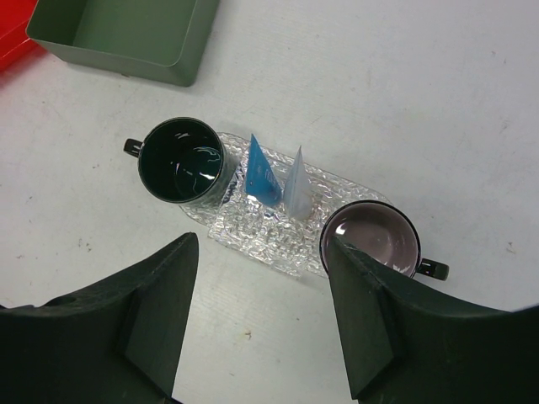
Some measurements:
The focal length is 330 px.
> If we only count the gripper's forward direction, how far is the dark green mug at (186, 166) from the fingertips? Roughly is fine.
The dark green mug at (186, 166) lies ahead of the gripper tips, along the gripper axis, by 216 millimeters.
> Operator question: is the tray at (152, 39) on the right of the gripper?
no
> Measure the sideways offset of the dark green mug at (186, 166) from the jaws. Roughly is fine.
The left/right displacement of the dark green mug at (186, 166) relative to the tool tip is 97 millimeters left.
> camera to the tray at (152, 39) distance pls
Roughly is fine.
The camera sees the tray at (152, 39) at a depth of 446 millimeters.
